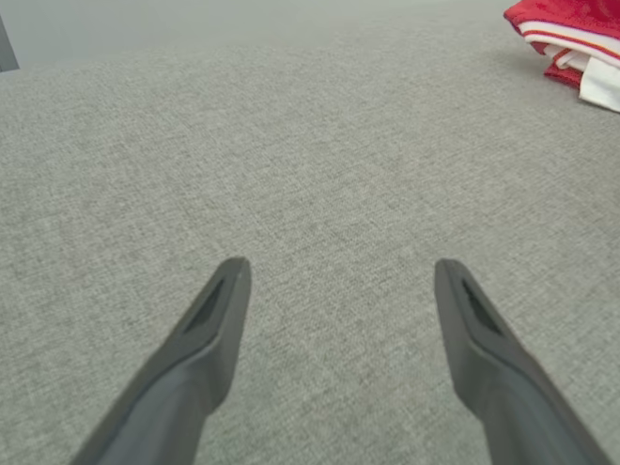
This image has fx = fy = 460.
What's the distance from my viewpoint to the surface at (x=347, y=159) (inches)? 7.8 inches.
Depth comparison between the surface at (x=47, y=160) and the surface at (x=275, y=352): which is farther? The surface at (x=47, y=160).
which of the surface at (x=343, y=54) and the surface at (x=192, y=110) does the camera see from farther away The surface at (x=343, y=54).
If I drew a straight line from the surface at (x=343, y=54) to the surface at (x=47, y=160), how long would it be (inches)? 7.4 inches.
